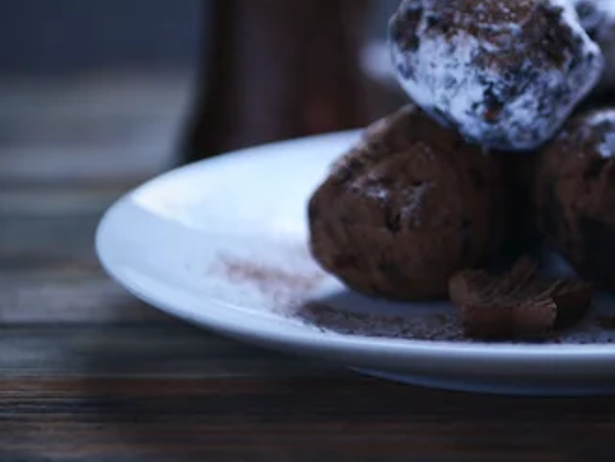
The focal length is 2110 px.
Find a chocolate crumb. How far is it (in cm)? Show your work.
Pixel: (516, 302)
Endpoints: (451, 300), (589, 303)
Size in pixels = √((589 − 451)² + (303 − 300)²) = 138 px
True size ≈ 2.9 cm
Depth = focal length × true size / size in pixels = 2110 × 2.9 / 138 = 44.3 cm
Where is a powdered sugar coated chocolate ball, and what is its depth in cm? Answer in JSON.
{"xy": [492, 51], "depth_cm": 45.3}
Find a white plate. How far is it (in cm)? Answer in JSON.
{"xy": [300, 307], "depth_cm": 46.0}
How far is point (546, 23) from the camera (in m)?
0.460
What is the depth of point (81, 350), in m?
0.450
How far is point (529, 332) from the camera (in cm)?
43.3
